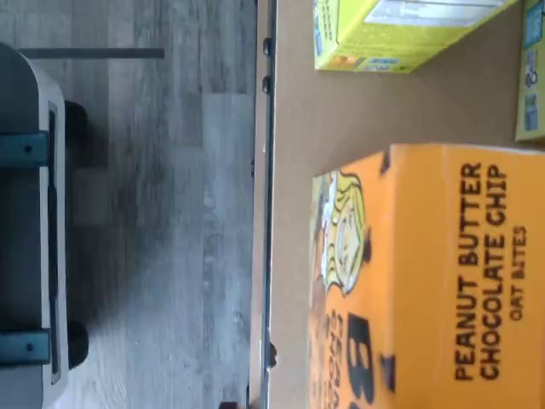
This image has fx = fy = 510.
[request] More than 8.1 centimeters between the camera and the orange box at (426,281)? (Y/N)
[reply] Y
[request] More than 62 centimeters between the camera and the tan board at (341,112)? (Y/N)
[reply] N
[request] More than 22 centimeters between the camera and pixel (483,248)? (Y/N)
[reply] N
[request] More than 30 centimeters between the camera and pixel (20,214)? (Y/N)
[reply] Y
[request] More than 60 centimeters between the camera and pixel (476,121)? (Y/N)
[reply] N
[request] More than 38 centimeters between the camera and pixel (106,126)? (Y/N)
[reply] Y
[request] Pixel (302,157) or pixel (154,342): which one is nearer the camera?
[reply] pixel (302,157)
